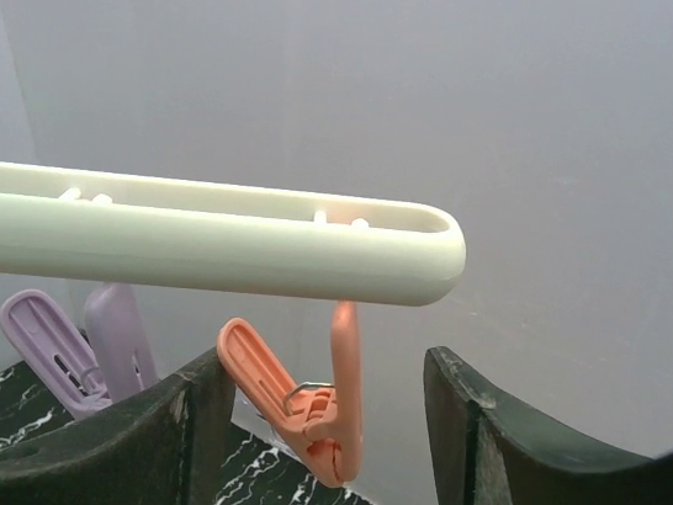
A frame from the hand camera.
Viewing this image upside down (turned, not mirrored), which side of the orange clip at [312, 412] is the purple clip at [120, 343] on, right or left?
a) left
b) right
b)
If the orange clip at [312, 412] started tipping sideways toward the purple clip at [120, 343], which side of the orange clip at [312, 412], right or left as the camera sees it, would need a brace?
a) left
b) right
a)
